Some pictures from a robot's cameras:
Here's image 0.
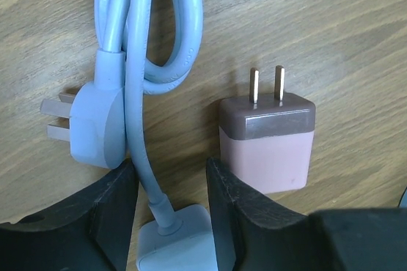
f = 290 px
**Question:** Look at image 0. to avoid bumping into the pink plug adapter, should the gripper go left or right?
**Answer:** left

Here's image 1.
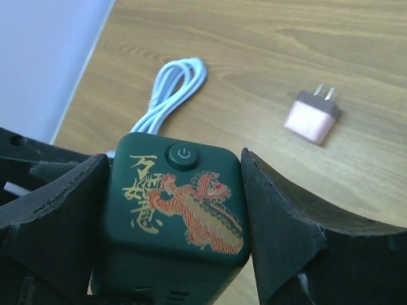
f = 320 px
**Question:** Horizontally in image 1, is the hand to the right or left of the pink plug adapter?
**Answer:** left

